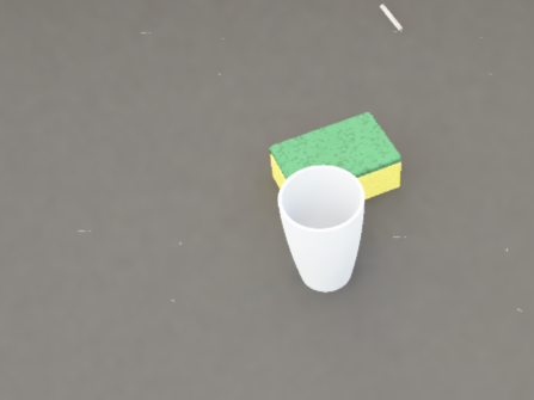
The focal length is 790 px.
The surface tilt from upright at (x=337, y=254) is 6°.
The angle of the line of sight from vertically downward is 40°.
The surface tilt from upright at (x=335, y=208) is 6°.
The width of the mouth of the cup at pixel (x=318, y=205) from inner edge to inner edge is 5.1 centimeters.
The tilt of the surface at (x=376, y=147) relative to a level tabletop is 0°.
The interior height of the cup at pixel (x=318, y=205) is 7.7 centimeters.
